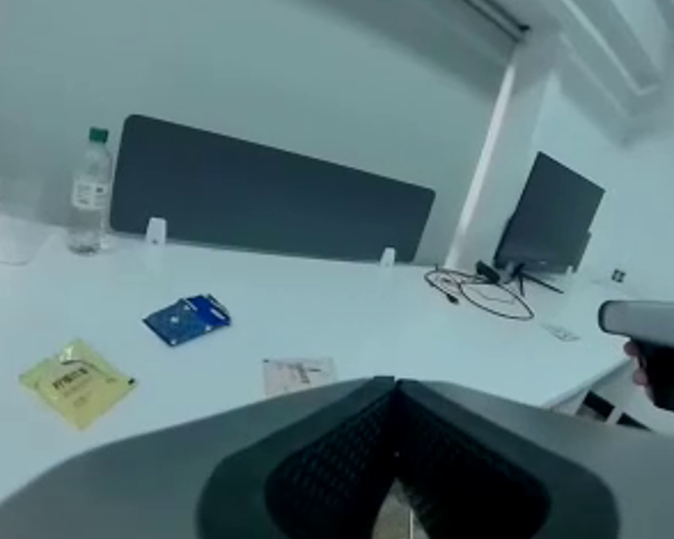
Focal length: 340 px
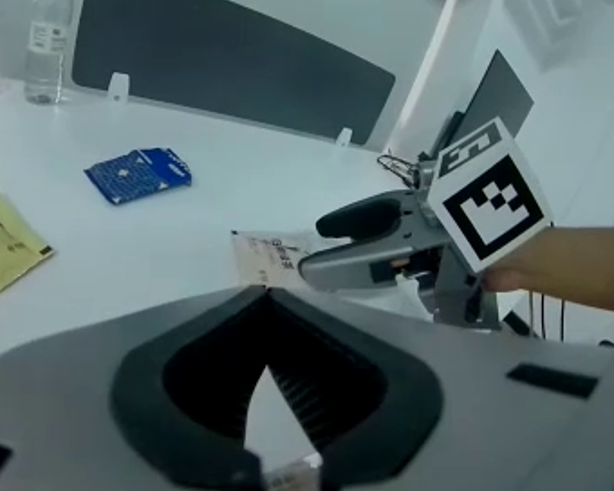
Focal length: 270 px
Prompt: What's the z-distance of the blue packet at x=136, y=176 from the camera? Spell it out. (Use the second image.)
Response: Two hundred fifty-nine millimetres

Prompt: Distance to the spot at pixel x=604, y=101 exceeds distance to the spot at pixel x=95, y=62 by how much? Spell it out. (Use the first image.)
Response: Five hundred eighty-one millimetres

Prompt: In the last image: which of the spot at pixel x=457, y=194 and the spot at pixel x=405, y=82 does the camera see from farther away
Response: The spot at pixel x=405, y=82

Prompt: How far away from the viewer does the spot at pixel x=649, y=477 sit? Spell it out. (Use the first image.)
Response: Forty-two millimetres

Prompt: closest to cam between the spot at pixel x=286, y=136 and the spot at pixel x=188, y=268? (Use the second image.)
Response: The spot at pixel x=188, y=268

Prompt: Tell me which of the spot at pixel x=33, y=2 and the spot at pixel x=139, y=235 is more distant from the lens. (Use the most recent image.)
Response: The spot at pixel x=33, y=2

